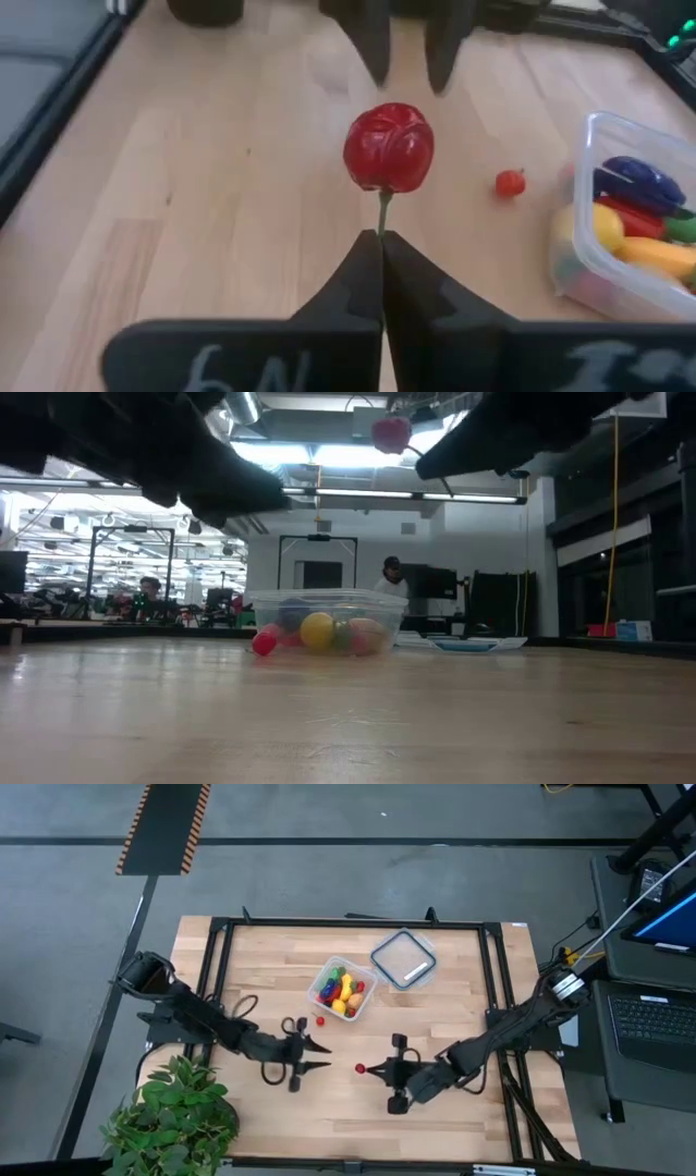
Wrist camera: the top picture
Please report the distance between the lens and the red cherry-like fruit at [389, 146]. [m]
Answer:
0.096
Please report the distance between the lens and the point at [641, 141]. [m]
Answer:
0.301
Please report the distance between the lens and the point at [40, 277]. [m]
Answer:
0.212
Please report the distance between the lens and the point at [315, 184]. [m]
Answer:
0.291
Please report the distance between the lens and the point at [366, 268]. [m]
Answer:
0.076
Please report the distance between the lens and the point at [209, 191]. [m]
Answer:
0.270
